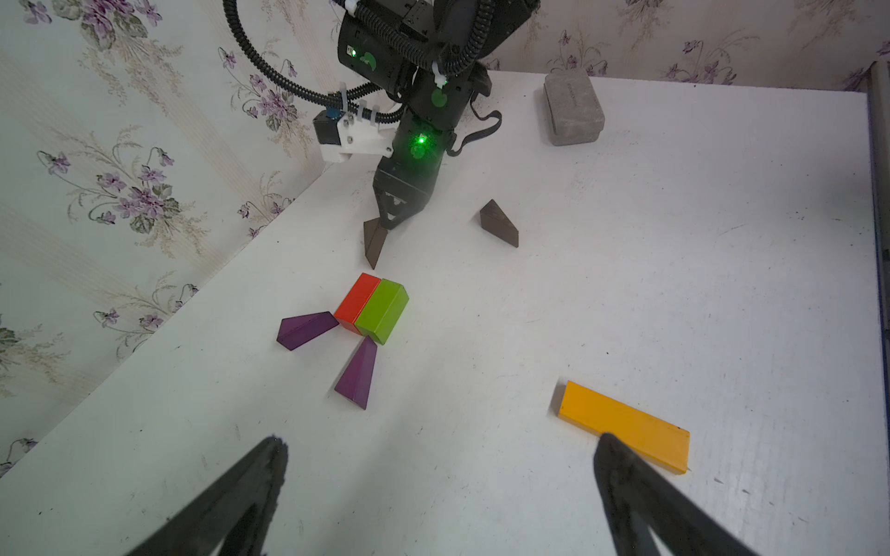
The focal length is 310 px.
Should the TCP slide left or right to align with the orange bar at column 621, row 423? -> Right, judging by the image.
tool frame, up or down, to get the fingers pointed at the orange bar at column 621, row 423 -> Go down.
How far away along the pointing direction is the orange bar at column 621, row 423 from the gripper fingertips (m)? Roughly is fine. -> The orange bar at column 621, row 423: 0.11 m.
